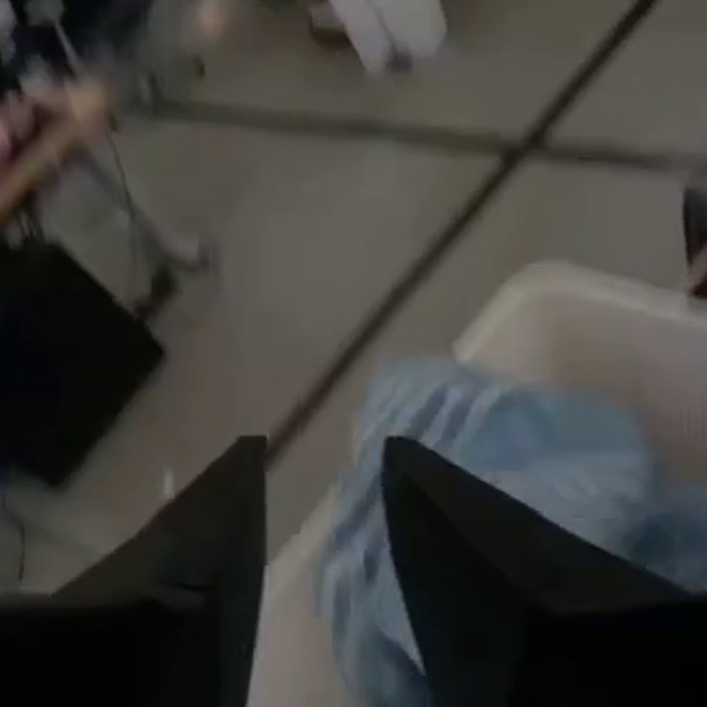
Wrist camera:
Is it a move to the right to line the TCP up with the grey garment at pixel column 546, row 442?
Yes
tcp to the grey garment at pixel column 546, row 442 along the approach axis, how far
Around 19.8cm forward.
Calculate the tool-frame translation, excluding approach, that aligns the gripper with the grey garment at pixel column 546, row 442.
You'd move 13.0cm right and 9.8cm down.
